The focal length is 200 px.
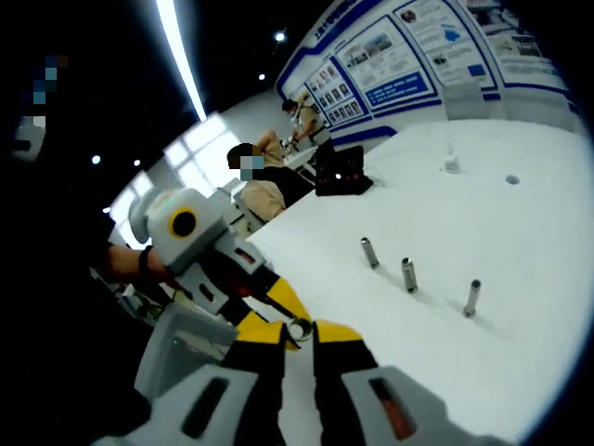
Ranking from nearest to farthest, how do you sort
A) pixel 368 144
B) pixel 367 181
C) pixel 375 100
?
pixel 367 181 → pixel 375 100 → pixel 368 144

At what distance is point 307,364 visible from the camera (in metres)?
0.217

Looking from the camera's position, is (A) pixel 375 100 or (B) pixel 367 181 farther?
(A) pixel 375 100

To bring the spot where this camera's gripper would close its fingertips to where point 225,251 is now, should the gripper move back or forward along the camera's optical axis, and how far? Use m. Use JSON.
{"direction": "forward", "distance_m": 0.051}

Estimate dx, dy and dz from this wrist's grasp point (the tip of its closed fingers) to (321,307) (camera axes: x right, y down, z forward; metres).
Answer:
(0.030, 0.061, 0.168)

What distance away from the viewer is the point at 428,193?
36.4 centimetres

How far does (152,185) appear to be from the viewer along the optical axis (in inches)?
140.80

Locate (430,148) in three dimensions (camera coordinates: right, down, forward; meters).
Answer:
(0.464, -0.293, 0.537)

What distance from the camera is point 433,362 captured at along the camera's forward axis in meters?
0.133

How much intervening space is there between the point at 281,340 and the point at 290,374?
0.198 metres

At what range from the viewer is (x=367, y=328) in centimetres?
22.1

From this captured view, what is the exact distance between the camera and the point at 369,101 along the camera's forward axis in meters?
2.193

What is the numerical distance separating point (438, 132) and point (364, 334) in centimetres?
87.0

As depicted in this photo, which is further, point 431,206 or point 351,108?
point 351,108

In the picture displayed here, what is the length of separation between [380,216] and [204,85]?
4154 millimetres

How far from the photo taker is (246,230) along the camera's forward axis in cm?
354.3

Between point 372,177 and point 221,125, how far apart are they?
4.393 meters

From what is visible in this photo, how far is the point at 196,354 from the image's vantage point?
0.756ft

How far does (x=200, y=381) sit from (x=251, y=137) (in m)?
4.694

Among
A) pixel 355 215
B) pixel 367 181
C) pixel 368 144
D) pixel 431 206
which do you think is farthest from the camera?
pixel 368 144

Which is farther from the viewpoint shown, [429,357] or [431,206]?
[431,206]

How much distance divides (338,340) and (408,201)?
39.8cm

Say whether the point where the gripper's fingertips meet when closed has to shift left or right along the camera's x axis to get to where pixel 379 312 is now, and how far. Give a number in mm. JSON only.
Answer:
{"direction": "right", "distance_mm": 102}

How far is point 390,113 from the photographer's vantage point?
2.075 m

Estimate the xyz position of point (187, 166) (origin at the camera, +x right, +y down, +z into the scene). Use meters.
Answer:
(-2.581, -1.462, 3.779)

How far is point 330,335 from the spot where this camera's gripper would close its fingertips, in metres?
0.045

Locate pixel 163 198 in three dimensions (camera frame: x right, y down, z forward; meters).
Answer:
(-0.124, -0.029, 0.144)
